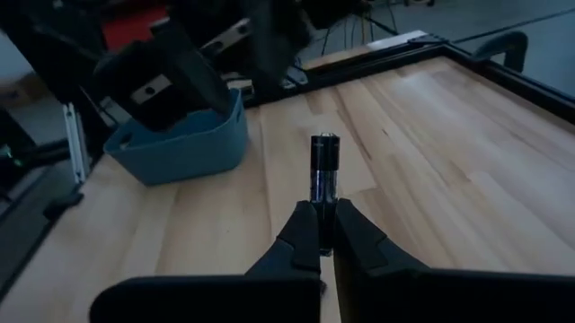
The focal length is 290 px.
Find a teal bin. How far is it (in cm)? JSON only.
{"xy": [199, 149], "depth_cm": 40.9}
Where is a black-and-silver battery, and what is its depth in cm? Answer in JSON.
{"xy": [324, 166], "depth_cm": 10.2}
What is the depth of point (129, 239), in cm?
37.8
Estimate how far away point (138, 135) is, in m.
0.500
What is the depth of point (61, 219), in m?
0.450
